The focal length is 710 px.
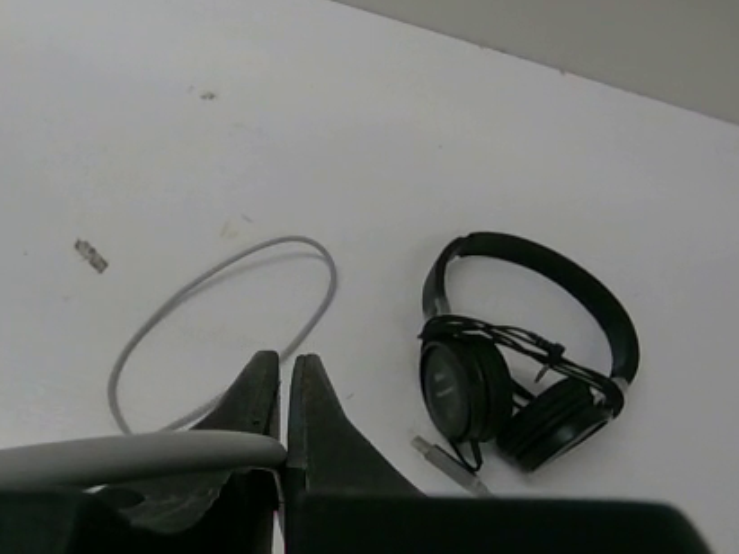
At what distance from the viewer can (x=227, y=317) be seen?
18.98 inches

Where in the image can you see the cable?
(49, 463)

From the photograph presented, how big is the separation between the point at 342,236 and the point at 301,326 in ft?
0.263

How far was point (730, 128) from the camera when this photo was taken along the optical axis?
2.169ft

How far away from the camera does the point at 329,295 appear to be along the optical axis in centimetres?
50.5

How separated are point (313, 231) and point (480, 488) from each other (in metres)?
0.215

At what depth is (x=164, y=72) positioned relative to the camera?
56.3cm

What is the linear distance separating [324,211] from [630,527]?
508mm

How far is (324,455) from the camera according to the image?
8.9cm

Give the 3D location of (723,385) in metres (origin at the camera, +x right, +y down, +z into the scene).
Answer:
(0.261, 0.080, 0.539)

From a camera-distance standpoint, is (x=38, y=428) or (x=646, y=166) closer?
(x=38, y=428)

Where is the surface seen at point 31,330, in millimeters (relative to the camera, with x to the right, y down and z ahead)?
(-223, 35, 450)

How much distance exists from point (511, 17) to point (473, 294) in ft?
0.830

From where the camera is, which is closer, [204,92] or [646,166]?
[204,92]

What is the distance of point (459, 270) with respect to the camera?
21.00 inches

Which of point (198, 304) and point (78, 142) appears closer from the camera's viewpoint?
point (198, 304)

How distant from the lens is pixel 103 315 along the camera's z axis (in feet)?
1.521

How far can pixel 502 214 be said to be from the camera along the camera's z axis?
0.568 meters
